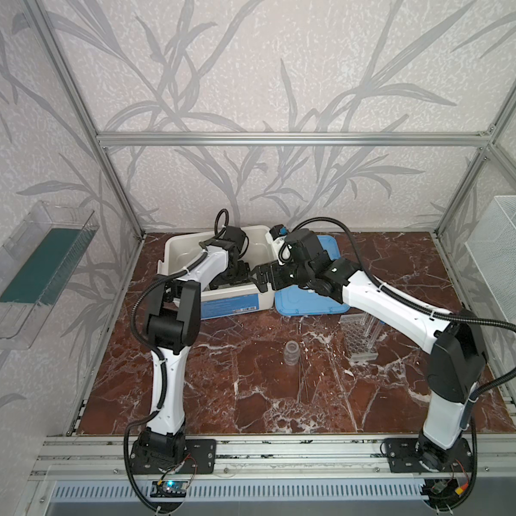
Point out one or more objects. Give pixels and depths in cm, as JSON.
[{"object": "small glass jar", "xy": [291, 353], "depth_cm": 84.8}, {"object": "clear test tube rack", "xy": [361, 333], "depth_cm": 93.8}]
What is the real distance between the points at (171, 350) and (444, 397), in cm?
48.2
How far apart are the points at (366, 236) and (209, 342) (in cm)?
70.7
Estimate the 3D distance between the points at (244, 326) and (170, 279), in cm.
41.7
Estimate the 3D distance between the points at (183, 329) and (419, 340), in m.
0.41
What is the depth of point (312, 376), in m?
0.88
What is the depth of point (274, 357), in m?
0.92
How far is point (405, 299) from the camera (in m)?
0.53
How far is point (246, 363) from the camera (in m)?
0.90
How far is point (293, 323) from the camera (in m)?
0.98
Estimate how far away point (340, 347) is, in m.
0.94
